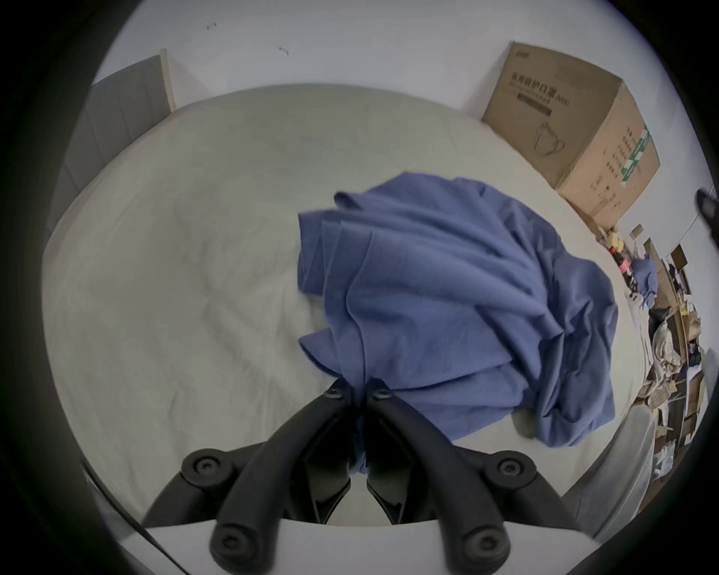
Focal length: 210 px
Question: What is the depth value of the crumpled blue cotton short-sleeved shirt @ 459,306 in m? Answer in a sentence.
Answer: The depth is 0.136 metres.

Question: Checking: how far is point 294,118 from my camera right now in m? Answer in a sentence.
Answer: The camera is 0.313 metres from point 294,118.

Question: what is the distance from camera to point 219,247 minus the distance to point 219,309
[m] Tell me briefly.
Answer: 0.024 metres farther.

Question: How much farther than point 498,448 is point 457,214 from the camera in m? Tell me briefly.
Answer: Roughly 0.061 metres farther from the camera.

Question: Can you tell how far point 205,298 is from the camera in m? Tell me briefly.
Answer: Estimated at 0.131 metres.

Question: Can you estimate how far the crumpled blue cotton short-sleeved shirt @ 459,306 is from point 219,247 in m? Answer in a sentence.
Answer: The distance is about 0.196 metres.

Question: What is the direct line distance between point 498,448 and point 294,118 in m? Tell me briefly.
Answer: Straight line: 0.552 metres.

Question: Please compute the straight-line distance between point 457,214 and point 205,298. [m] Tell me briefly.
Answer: Close to 0.221 metres.

